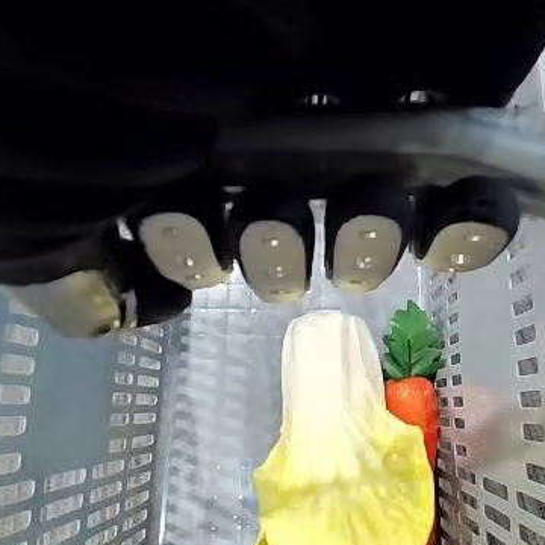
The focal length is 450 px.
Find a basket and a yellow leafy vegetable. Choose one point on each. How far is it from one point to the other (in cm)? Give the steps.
Basket: pixel (82, 516), depth ~ 26.7 cm
Yellow leafy vegetable: pixel (344, 485), depth ~ 28.9 cm
Gap across the image ~ 15.7 cm
Depth gap = 28.9 - 26.7 = 2.2 cm
Straight-line distance = sqrt(gap across the image**2 + depth gap**2) = sqrt(15.7**2 + 2.2**2) = 15.9 cm
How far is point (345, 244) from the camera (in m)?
0.080
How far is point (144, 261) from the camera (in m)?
0.089
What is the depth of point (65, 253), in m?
0.071
